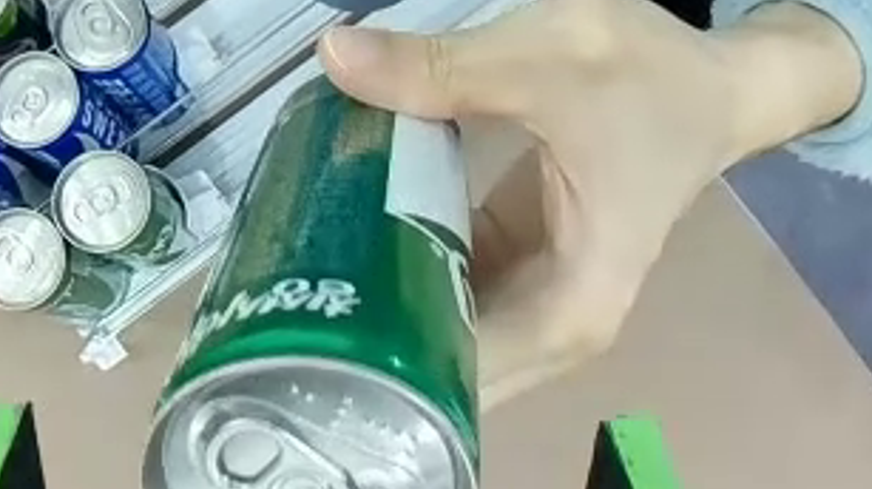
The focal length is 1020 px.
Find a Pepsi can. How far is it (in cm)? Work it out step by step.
Pixel: (112, 38)
Edge pixels: (89, 83), (151, 21)
Size in the image = sqrt((151 - 89)**2 + (83 - 21)**2) = 88 px
Physical size ~ 4.6 cm
Distance = focal length * physical size / size in the image = 1020 * 4.6 / 88 = 53.3 cm
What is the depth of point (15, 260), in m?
0.506
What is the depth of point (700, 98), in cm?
25.4
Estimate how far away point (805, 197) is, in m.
1.505
